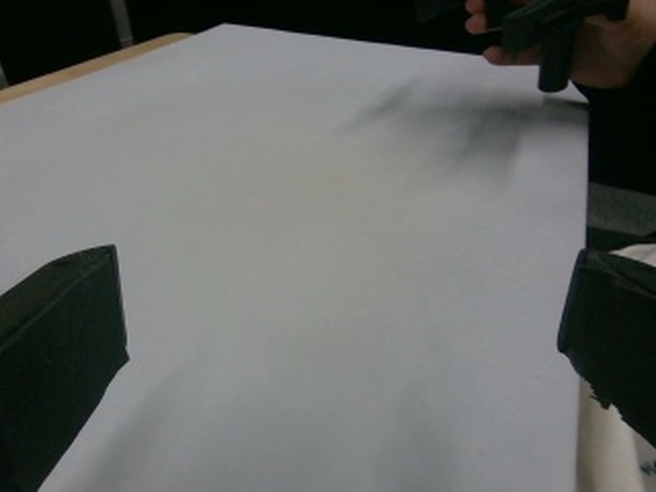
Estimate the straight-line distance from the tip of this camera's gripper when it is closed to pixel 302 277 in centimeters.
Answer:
12.1

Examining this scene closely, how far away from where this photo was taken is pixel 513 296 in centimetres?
23.0

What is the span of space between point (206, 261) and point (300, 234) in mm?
57

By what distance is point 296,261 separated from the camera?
9.62 inches

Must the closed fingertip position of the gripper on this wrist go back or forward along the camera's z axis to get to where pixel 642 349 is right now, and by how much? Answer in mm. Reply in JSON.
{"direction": "back", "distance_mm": 43}

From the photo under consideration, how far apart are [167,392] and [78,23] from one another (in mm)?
1889

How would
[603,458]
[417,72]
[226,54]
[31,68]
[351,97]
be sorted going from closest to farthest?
1. [603,458]
2. [351,97]
3. [417,72]
4. [226,54]
5. [31,68]

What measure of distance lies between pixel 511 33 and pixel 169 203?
239 millimetres

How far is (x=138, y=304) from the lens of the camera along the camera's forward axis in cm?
21.3

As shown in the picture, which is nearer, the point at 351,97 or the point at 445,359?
the point at 445,359

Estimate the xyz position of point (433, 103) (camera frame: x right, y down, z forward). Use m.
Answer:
(0.100, -0.136, 0.431)

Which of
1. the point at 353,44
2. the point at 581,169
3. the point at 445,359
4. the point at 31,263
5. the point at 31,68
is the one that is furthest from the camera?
the point at 31,68

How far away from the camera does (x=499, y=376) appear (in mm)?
192

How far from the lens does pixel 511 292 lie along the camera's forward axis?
23.3 centimetres

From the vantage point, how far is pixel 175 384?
0.590 ft

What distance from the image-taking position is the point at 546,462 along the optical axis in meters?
0.16

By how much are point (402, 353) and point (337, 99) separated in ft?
1.00

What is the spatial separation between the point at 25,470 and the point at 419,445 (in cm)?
13.8

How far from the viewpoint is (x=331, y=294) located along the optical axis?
226 millimetres

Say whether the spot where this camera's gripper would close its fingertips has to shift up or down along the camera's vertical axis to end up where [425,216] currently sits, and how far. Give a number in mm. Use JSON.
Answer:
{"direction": "up", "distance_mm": 26}

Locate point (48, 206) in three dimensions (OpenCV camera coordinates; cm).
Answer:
(-18.2, -2.6, 27.6)

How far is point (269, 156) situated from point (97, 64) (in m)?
0.38

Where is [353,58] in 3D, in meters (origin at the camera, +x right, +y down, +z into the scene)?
(0.030, -0.227, 0.540)

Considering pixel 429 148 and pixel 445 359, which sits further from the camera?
pixel 429 148

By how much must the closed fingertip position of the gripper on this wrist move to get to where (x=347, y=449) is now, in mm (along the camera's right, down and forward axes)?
(5, 67, 49)

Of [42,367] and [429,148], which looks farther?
[429,148]

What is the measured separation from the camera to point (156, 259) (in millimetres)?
240
